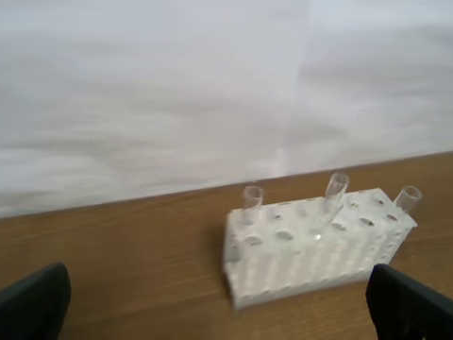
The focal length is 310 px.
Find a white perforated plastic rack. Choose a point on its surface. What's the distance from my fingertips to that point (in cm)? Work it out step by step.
Where the fingertips would meet: pixel (217, 283), depth ≈ 9.7 cm
White perforated plastic rack: pixel (286, 261), depth ≈ 27.8 cm
Forward = object depth - fingertip depth = 27.8 - 9.7 = 18.1 cm
Right of the fingertips ≈ 6.3 cm
Down from the fingertips ≈ 4.6 cm
Total distance = √(forward² + right² + down²) = √(18.1² + 6.3² + 4.6²) = 19.7 cm
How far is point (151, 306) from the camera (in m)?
0.318
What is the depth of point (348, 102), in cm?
43.8
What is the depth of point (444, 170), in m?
0.524
